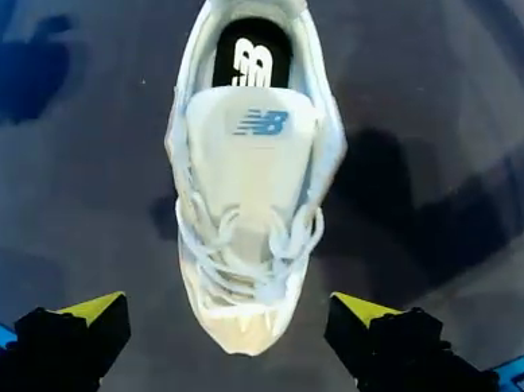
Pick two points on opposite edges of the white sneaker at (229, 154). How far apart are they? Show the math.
Real size ≈ 9.1 cm
Opposite edges: (166, 142), (333, 174)
Apparent size = sqrt((333 - 166)^2 + (174 - 142)^2) = 170 px
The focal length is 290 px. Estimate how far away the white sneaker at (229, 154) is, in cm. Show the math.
Depth = focal length * real size / apparent size = 290 * 9.1 / 170 = 15.5 cm
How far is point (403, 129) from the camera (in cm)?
22.9
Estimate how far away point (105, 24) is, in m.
0.250
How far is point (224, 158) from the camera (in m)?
0.149
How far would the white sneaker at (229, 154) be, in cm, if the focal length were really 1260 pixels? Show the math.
Depth = focal length * real size / apparent size = 1260 * 9.1 / 170 = 67.4 cm
